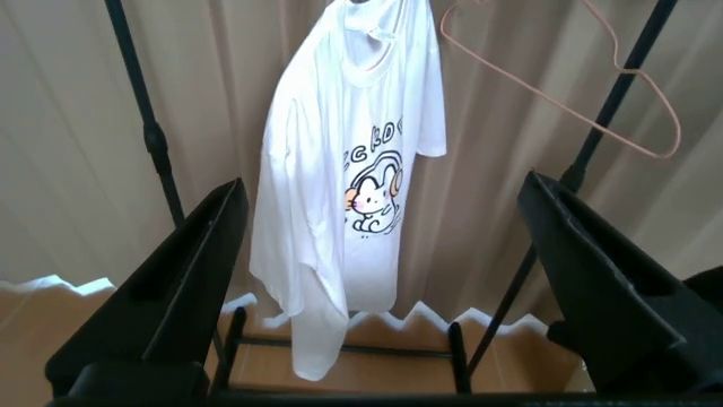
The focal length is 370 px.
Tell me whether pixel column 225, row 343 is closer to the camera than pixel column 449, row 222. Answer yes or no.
No
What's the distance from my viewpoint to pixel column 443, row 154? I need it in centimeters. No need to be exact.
81 cm
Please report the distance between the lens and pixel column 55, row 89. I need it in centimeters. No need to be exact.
82 cm
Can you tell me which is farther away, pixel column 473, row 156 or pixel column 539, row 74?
Pixel column 473, row 156
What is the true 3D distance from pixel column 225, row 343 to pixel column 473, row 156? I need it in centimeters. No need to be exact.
101 cm
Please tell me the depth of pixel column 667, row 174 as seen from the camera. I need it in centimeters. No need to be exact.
89 cm
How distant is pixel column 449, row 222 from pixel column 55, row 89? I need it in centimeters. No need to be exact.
102 cm
